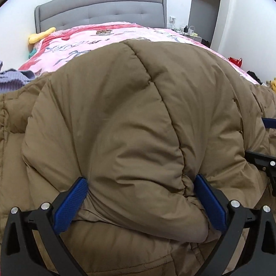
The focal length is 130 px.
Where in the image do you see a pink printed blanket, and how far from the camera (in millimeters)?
[100,36], 690 millimeters

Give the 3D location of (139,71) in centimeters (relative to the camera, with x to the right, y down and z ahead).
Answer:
(0.1, -4.9, 8.8)

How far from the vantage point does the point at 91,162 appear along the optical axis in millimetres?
96

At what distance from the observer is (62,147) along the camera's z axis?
9.9 cm

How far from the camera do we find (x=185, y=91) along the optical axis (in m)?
0.087

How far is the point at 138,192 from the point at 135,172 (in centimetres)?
1.3

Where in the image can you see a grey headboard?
(100, 12)

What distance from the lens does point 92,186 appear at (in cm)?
9.2

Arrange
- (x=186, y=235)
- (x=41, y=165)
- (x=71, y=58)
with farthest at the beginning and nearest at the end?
1. (x=71, y=58)
2. (x=41, y=165)
3. (x=186, y=235)

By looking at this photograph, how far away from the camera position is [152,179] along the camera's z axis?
0.077 meters

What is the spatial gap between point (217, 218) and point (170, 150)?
0.054 metres

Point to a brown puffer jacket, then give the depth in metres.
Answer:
(121, 116), 0.092 metres

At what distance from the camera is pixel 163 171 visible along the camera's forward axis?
0.081 meters

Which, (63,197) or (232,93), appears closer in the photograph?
(63,197)

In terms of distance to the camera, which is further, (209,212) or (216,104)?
(216,104)

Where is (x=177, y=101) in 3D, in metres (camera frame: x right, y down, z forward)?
(0.027, -0.026, 0.086)

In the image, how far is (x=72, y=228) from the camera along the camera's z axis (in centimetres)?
7.9

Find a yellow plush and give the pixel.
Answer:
[41,36]

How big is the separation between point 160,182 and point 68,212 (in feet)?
0.209

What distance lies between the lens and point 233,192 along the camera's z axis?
0.080m

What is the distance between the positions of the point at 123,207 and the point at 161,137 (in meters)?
0.053
